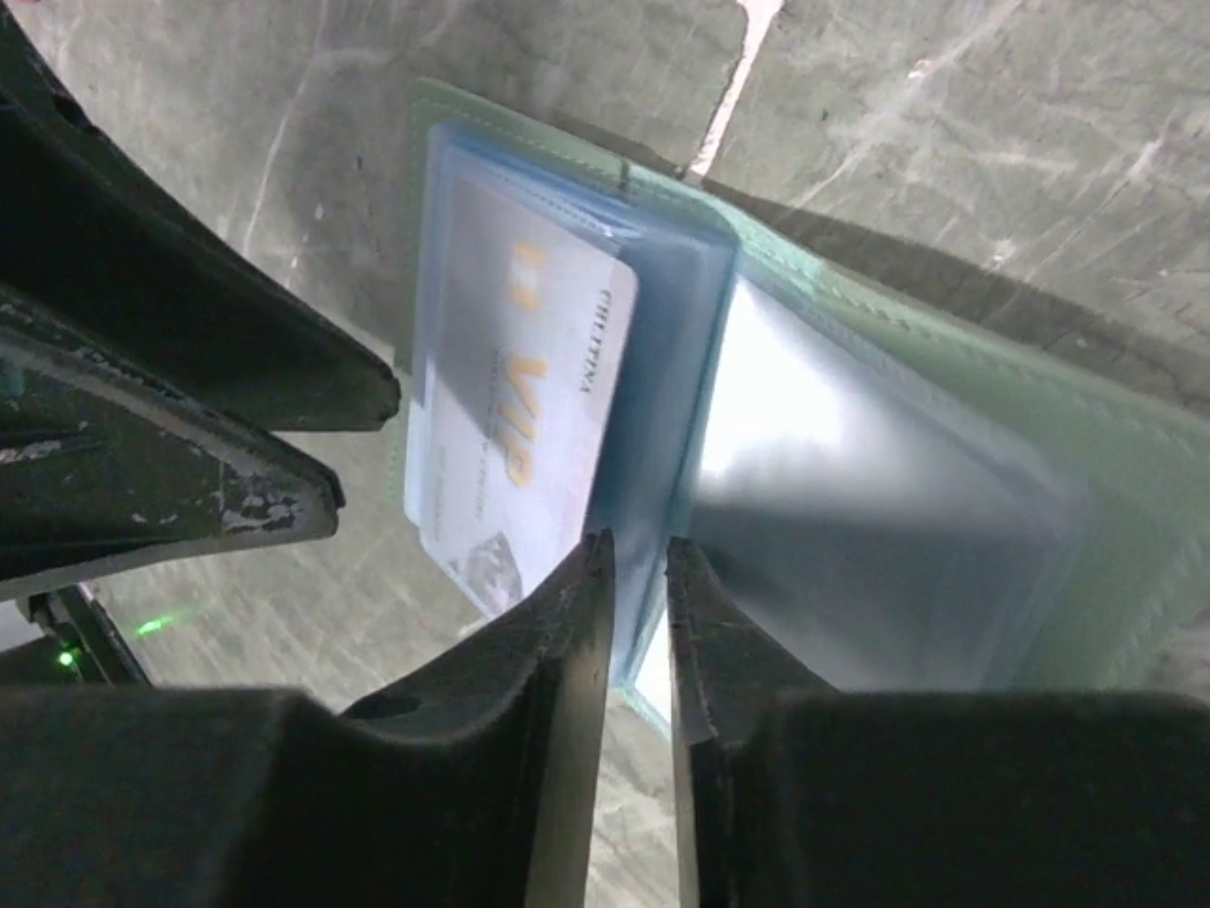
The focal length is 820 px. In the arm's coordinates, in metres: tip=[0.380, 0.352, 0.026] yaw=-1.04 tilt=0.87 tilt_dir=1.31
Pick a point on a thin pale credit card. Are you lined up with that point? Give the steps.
Thin pale credit card: at (534, 297)
Going straight down, the gripper lands at: (645, 549)
Error right in the picture ≈ -0.018 m
Error up in the picture ≈ 0.045 m
Picture right, in the arm's axes = (cos(yaw), sin(yaw)) = (cos(-1.04), sin(-1.04)) = (0.506, -0.862)
Picture up, in the arm's axes = (-sin(yaw), cos(yaw)) = (0.862, 0.506)
Move = error right × picture right + error up × picture up = -0.018 × (0.506, -0.862) + 0.045 × (0.862, 0.506) = (0.030, 0.038) m
Target = tip + move = (0.380, 0.352) + (0.030, 0.038) = (0.410, 0.390) m
Length of the move = √(0.030² + 0.038²) = 0.048 m
Lined up (within 0.02 m)? 0.048 ≥ 0.02, so no
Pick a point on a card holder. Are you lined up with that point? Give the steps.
Card holder: at (1158, 481)
Going straight down, the gripper lands at: (645, 549)
Error right in the picture ≈ 0.078 m
Error up in the picture ≈ 0.028 m
Picture right, in the arm's axes = (cos(yaw), sin(yaw)) = (cos(-1.04), sin(-1.04)) = (0.506, -0.862)
Picture up, in the arm's axes = (-sin(yaw), cos(yaw)) = (0.862, 0.506)
Move = error right × picture right + error up × picture up = 0.078 × (0.506, -0.862) + 0.028 × (0.862, 0.506) = (0.064, -0.053) m
Target = tip + move = (0.380, 0.352) + (0.064, -0.053) = (0.444, 0.299) m
Length of the move = √(0.064² + (-0.053)²) = 0.083 m
Lined up (within 0.02 m)? 0.083 ≥ 0.02, so no
